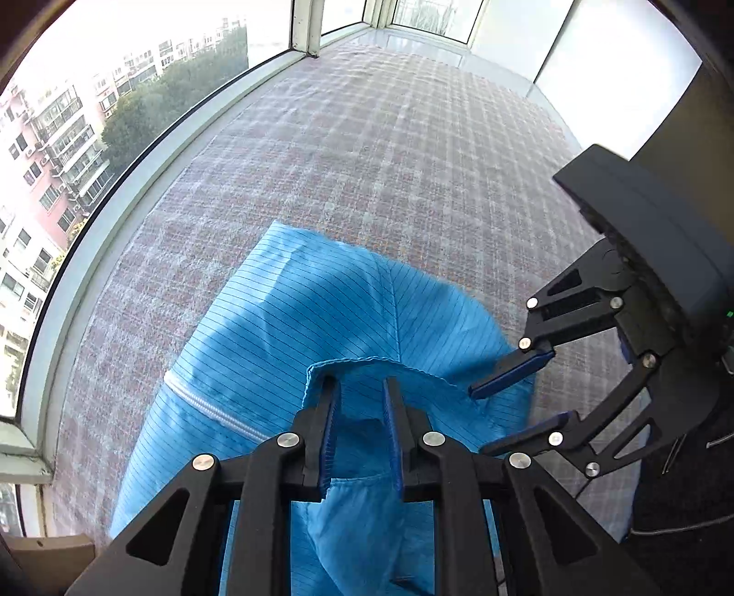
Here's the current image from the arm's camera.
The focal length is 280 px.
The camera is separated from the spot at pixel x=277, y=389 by 14 cm.
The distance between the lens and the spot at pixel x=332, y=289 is 16 cm.
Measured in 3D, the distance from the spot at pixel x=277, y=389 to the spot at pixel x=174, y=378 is 6 cm.
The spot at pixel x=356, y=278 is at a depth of 17 cm.
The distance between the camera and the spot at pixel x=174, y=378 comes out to 13 cm.
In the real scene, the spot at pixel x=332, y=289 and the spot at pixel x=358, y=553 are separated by 15 cm, point to point.
